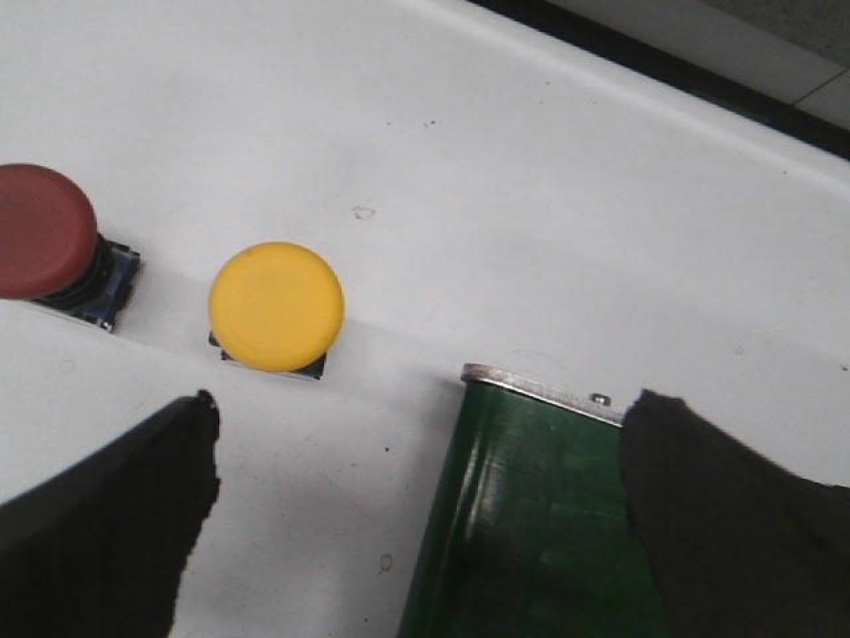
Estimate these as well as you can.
**If the arm must approach the red button seen at (x=48, y=225) from the side without crossing over the yellow button seen at (x=275, y=298) in the image, should it come from the left or right?**
left

**If columns are counted from the image's right edge, is the red button seen at (x=48, y=225)'s column number minus the yellow button seen at (x=275, y=298)'s positive or negative?**
positive

